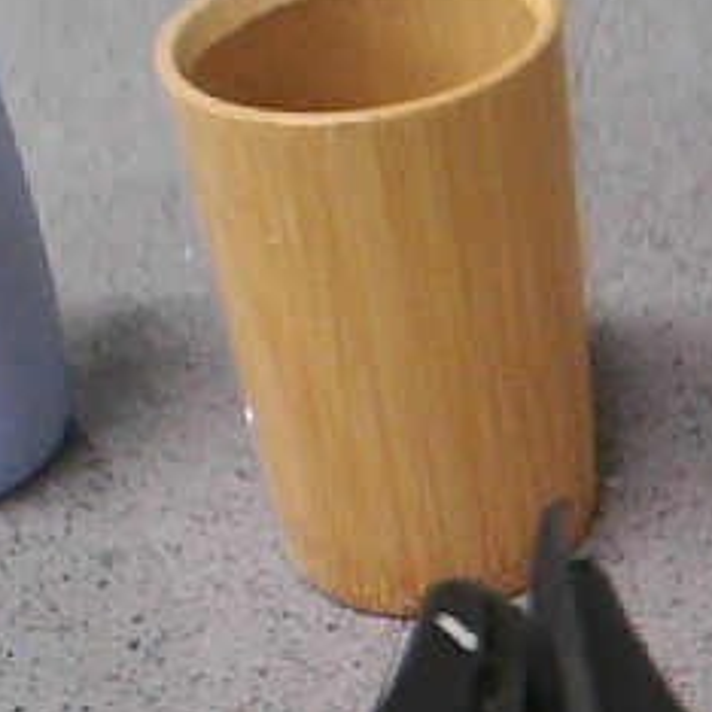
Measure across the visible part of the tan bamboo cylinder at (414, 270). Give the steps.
True size ≈ 7.6 cm
Edges: (222, 310), (580, 237)
Apparent size = √((580 - 222)² + (310 - 237)²) = 365 px
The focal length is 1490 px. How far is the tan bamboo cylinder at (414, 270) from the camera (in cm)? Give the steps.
Depth = focal length · true size / apparent size = 1490 · 7.6 / 365 = 31.0 cm
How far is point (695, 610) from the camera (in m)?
0.336
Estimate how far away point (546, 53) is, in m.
0.288
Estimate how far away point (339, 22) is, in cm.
33.6
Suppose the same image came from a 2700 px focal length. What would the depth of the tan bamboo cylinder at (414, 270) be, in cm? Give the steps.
Depth = focal length · true size / apparent size = 2700 · 7.6 / 365 = 56.2 cm
